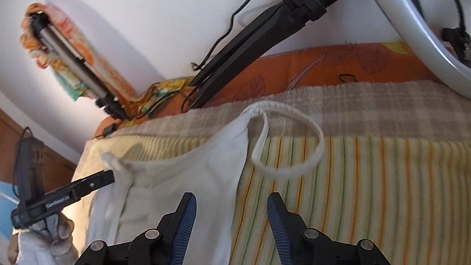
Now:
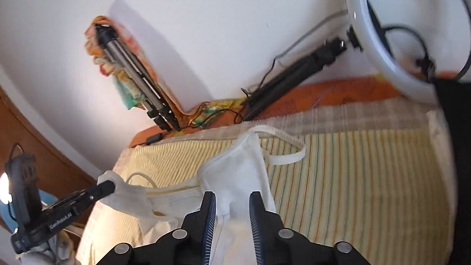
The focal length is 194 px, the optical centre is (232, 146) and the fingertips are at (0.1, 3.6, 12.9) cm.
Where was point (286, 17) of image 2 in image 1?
out of view
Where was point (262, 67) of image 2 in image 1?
[216, 30]
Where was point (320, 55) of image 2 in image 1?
[298, 2]
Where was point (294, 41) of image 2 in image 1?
out of view
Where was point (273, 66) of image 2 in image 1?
[231, 27]
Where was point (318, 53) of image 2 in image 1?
[296, 0]
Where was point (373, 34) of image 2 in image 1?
out of view
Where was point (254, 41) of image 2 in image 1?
out of view
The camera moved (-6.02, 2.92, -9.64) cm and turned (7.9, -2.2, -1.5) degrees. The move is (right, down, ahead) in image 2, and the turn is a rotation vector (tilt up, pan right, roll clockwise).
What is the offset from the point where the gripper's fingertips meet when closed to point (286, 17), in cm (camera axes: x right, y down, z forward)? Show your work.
Same point in image 1: out of view, so can't triangulate
Depth ≈ 23.4 cm
Right of the camera ≈ 8.2 cm
Down from the camera ≈ -19.4 cm
From the fingertips = (right, down, depth) - fingertips = (8.2, -19.4, 23.4) - (0.1, 3.6, 12.9) = (8.1, -23.0, 10.5) cm
If I closed now, would that point be between the fingertips? no
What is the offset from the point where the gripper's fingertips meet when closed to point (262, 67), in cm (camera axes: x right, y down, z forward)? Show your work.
Same point in image 1: (216, 30)
Lens distortion: too large to triangulate
Depth ≈ 32.2 cm
Right of the camera ≈ 5.3 cm
Down from the camera ≈ -14.2 cm
From the fingertips = (right, down, depth) - fingertips = (5.3, -14.2, 32.2) - (0.1, 3.6, 12.9) = (5.2, -17.8, 19.3) cm
If I closed now, would that point be between the fingertips? no
